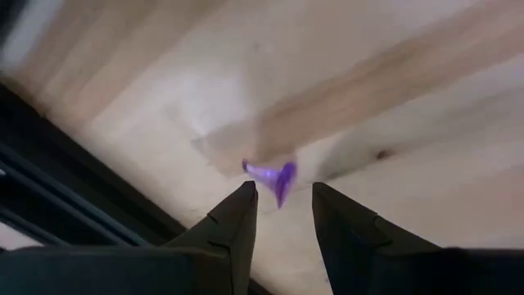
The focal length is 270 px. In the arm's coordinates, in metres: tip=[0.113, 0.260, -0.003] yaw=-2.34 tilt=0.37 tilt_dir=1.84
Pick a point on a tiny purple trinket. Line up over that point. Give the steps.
Tiny purple trinket: at (274, 177)
Spot straight below the gripper: (289, 185)
Error right in the picture ≈ -0.008 m
Error up in the picture ≈ 0.004 m
Picture right, in the arm's axes = (cos(yaw), sin(yaw)) = (cos(-2.34), sin(-2.34)) = (-0.696, -0.718)
Picture up, in the arm's axes = (-sin(yaw), cos(yaw)) = (0.718, -0.696)
Move = error right × picture right + error up × picture up = -0.008 × (-0.696, -0.718) + 0.004 × (0.718, -0.696) = (0.008, 0.003) m
New position = tip + move = (0.113, 0.260) + (0.008, 0.003) = (0.121, 0.263) m
Distance to move = √(0.008² + 0.003²) = 0.009 m
Lined up to begin with (within 0.02 m)? 0.009 < 0.02, so yes
